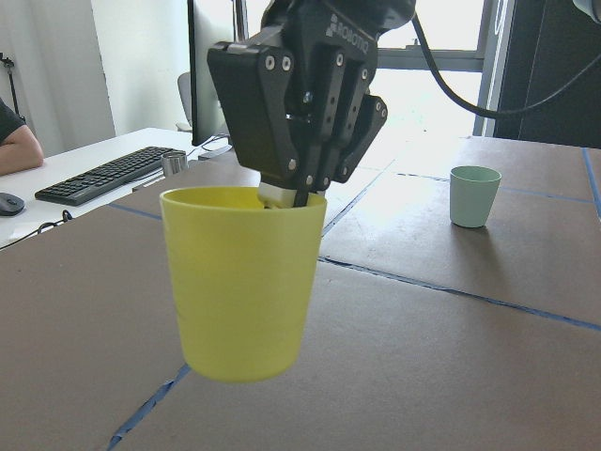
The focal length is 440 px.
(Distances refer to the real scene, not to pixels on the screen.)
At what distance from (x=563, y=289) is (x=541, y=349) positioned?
13.0 centimetres

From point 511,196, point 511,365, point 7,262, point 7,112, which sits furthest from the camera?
point 7,112

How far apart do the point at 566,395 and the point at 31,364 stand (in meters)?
0.507

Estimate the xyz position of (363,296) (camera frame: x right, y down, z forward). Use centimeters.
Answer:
(7.6, 8.3, 52.8)

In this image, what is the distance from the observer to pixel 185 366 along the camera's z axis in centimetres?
42.7

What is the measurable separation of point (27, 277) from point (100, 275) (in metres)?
0.096

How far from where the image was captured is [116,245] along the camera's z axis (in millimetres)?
651

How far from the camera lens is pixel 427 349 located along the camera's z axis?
44.5 centimetres

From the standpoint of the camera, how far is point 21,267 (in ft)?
1.961

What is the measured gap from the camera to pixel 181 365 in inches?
16.88

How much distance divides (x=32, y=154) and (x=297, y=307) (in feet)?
4.193

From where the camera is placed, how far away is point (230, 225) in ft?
0.718

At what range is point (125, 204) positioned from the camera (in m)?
0.790

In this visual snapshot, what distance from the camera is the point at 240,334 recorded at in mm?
244

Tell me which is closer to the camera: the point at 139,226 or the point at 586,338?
the point at 586,338

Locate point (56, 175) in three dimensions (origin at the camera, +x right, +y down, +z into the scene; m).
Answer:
(-0.673, -0.146, 1.203)

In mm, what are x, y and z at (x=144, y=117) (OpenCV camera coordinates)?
(-823, -578, 2292)

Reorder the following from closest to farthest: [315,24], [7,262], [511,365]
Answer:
[315,24], [511,365], [7,262]

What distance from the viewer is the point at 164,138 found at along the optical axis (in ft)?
5.000

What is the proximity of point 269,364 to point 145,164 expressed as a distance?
1079 mm

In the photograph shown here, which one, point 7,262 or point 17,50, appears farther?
point 17,50

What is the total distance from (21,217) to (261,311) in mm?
922
